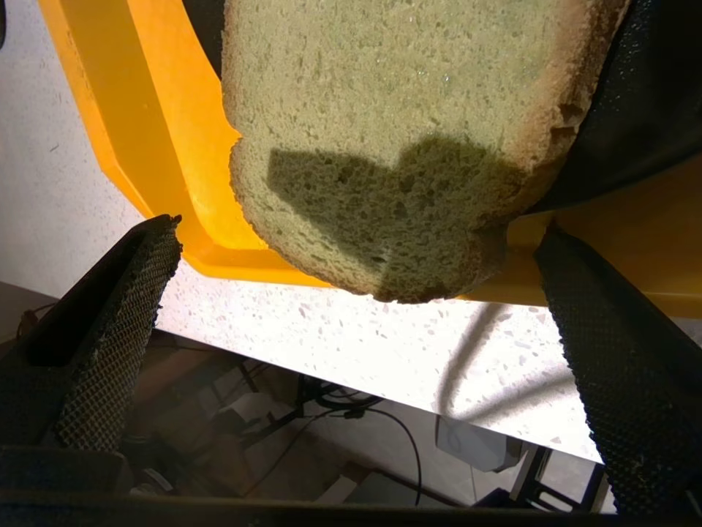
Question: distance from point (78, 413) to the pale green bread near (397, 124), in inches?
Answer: 3.3

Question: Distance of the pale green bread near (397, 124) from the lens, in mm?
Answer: 107

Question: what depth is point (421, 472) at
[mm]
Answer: 1285

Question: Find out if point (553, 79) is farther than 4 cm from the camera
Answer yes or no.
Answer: Yes

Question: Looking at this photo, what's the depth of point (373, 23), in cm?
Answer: 10.0

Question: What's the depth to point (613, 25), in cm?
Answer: 9.1

